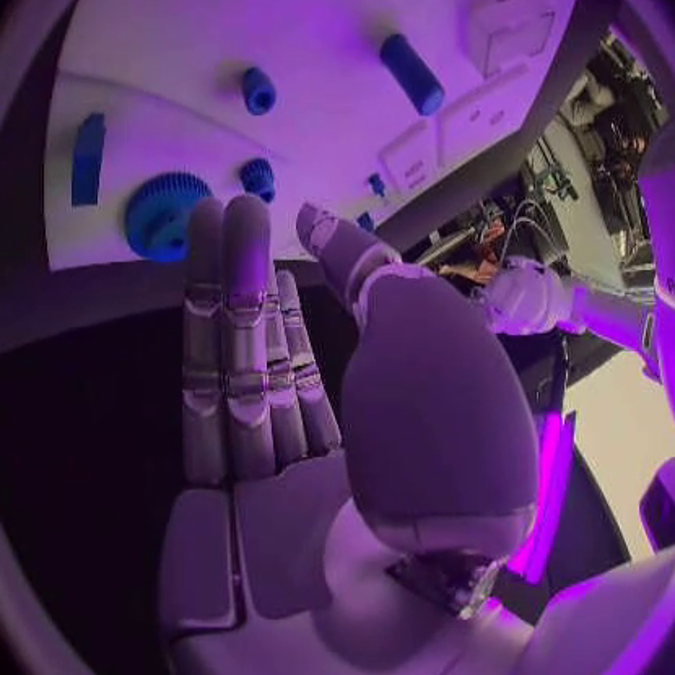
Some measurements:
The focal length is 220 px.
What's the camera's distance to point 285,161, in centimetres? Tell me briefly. The z-distance from the camera to point 285,161 is 13.1 cm.
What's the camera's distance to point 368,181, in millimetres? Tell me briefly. From the lens, point 368,181 is about 208 mm away.
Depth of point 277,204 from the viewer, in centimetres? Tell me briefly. Point 277,204 lies at roughly 17.1 cm from the camera.
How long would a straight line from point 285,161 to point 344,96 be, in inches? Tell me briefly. A straight line from point 285,161 to point 344,96 would be 2.1 in long.
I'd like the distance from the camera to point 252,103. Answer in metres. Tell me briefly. Relative to the camera, point 252,103 sits at a depth of 0.063 m.
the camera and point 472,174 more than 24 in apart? nope
